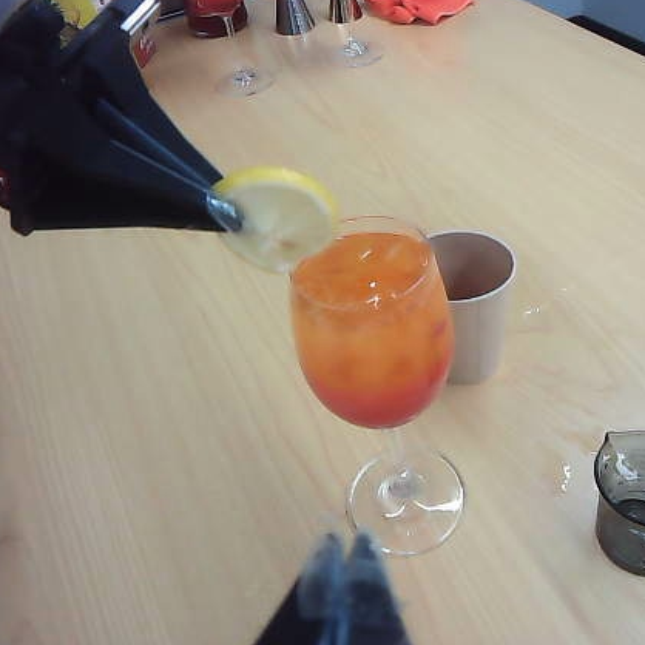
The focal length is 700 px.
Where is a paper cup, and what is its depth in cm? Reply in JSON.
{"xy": [476, 261], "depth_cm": 49.9}
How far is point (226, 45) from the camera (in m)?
1.018
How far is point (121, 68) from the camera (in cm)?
27.3
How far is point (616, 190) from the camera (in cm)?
66.6
